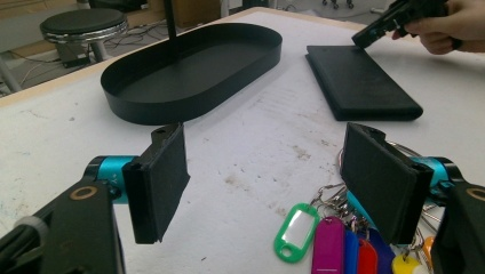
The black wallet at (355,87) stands 0.6 in high.
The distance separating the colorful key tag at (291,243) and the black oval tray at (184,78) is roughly 10.8 in.
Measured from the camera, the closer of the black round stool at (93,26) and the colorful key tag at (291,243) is the colorful key tag.
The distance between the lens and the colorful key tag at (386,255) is 6.2 in.
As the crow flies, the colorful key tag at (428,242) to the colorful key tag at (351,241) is 2.4 in.
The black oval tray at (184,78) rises 1.2 in from the table.
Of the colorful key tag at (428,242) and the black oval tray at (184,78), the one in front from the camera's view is the colorful key tag.
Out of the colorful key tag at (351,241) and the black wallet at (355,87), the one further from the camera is the black wallet.
